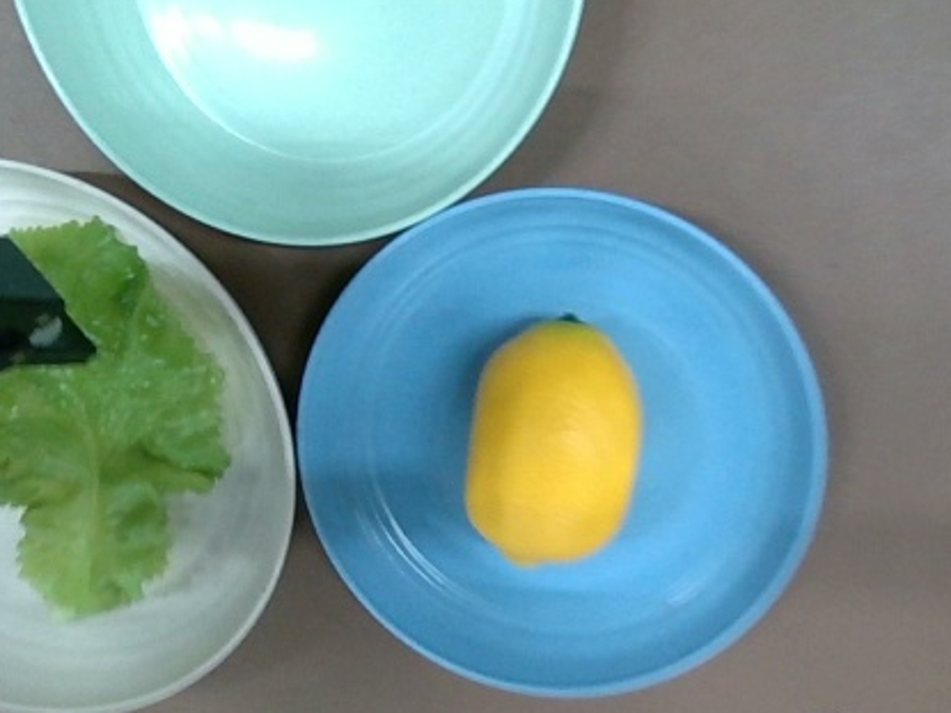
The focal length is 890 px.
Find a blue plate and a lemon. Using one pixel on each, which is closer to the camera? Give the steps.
Blue plate: pixel (743, 434), depth ≈ 33.9 cm
Lemon: pixel (551, 439), depth ≈ 28.8 cm
Comparison: 28.8 < 33.9
Closer to the camera: lemon
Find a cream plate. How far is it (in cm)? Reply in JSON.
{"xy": [1, 649], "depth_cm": 36.6}
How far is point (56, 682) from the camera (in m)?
0.364
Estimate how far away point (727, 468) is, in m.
0.344
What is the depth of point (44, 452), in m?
0.307
